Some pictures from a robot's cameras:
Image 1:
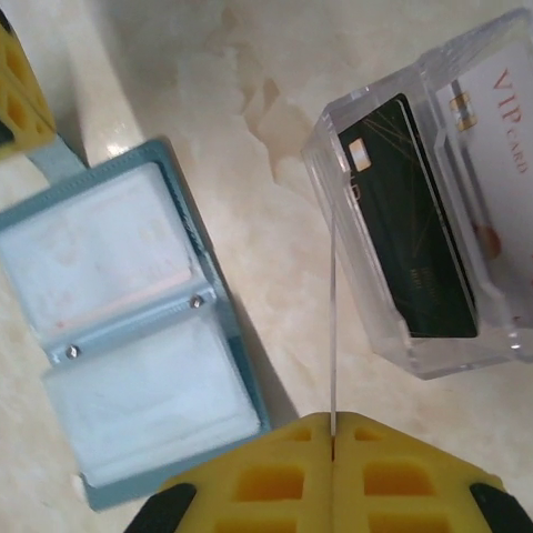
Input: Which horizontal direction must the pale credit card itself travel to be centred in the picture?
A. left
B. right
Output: A. left
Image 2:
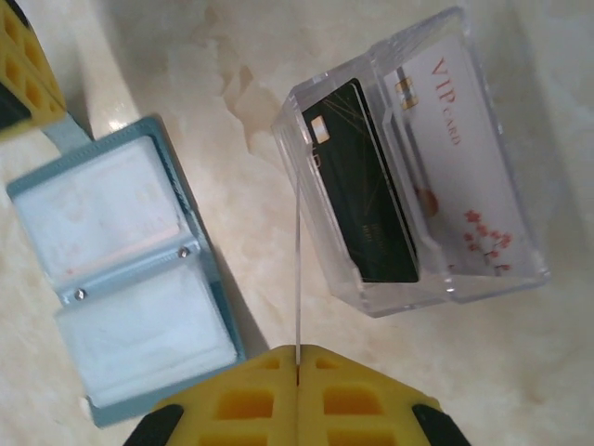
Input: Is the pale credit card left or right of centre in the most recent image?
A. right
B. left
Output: A. right
